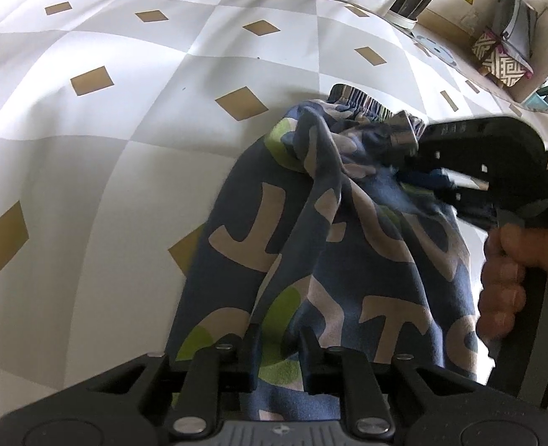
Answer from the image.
how far is point column 98, row 313 from point column 232, row 56 in real life
Tell me briefly. -> About 32.9 cm, straight-line.
Between point column 305, row 103 and point column 232, row 56, what's closest to the camera? Tell me briefly. -> Closer: point column 305, row 103
How far is point column 160, row 233 away from point column 469, row 108? Tell me briefly. -> Best guess: 60.9 cm.
i need the depth for point column 469, row 108
Tell me briefly. -> I'd estimate 50.8 cm.
Is point column 227, row 33 further back in the scene than point column 98, row 313? -> yes
Does the gap between the lens and point column 160, row 233 exceed 9 cm? -> yes
